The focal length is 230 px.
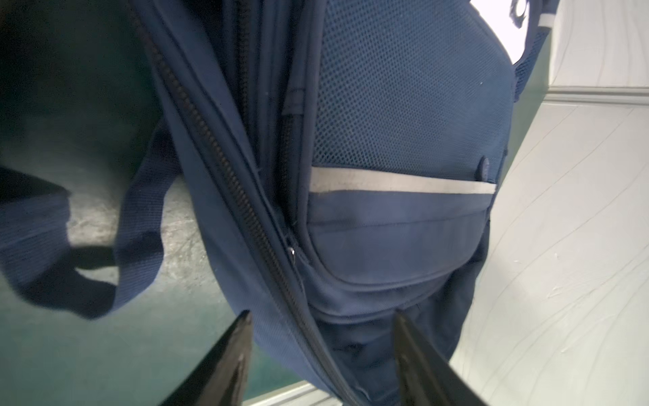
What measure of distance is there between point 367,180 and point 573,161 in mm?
783

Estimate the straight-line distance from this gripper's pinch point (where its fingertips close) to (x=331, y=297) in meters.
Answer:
0.025

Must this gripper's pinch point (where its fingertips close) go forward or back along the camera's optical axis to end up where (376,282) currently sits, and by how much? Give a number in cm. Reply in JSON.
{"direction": "forward", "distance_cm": 3.7}

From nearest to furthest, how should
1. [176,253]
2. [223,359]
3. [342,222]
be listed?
1. [223,359]
2. [342,222]
3. [176,253]

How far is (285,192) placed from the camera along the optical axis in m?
0.097

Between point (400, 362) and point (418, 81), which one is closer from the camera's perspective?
point (400, 362)

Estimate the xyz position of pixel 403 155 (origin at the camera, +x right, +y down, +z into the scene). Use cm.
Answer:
(4.3, -2.0, 11.9)

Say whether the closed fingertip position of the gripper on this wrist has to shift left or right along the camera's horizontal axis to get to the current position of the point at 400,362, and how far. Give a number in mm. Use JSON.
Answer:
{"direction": "right", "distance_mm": 30}

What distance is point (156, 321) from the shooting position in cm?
14.7

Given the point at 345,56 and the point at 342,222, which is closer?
the point at 345,56

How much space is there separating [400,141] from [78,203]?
157 millimetres

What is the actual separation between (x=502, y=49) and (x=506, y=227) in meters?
0.635

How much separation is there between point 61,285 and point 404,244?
7.18 inches

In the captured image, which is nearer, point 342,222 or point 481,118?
point 342,222

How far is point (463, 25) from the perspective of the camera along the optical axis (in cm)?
11.9

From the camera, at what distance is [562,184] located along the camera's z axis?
57.9cm

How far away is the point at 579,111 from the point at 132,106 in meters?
0.929

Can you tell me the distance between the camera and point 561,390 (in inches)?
19.26

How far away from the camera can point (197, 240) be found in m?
0.146

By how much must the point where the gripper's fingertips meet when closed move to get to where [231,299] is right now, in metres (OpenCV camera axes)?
(-0.049, 0.001, 0.031)

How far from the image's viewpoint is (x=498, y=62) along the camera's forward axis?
0.158 meters

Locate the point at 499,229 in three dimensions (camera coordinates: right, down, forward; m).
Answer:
(0.504, 0.084, 0.641)

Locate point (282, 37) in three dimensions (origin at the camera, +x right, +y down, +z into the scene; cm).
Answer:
(-1.3, -5.1, 7.7)

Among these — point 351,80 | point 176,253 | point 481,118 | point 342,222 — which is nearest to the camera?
point 351,80

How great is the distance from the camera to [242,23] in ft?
0.255

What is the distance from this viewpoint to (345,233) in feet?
0.367

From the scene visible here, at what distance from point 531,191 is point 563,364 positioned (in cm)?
37.9
